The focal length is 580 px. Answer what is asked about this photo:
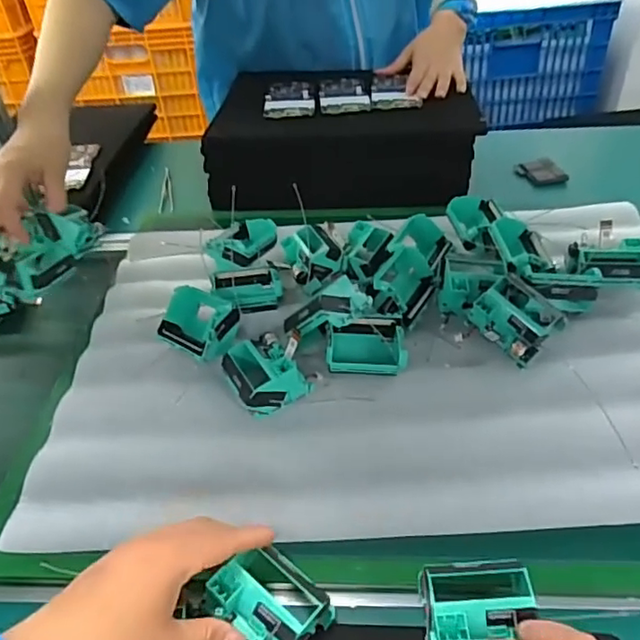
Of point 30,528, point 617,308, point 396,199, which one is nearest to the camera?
point 30,528

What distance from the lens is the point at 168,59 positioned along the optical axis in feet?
4.97

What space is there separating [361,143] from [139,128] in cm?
43.4

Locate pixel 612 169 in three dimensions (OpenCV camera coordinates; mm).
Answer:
(656, -336, 1290)

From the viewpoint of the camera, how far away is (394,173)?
2.493 feet

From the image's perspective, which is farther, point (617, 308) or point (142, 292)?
point (142, 292)

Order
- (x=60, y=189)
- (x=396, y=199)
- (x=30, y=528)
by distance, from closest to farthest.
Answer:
(x=30, y=528) < (x=60, y=189) < (x=396, y=199)

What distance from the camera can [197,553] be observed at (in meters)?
0.32

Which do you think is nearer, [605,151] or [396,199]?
[396,199]

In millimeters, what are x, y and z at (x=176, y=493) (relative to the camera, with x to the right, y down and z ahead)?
(-111, 134, 445)

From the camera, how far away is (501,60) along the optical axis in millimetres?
1431

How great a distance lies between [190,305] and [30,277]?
6.42 inches

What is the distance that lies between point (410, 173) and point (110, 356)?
0.44 meters

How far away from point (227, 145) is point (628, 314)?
1.707ft

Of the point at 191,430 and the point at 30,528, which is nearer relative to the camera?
the point at 30,528

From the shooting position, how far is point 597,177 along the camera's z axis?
1.32 metres

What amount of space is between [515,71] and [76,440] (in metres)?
1.39

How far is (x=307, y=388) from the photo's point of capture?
1.625 ft

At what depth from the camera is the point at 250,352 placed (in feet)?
1.67

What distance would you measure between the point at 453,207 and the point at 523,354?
240 mm

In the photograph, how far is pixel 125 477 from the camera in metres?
0.46

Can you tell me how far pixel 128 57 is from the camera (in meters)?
1.50

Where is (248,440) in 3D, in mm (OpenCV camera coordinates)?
(-59, 99, 473)
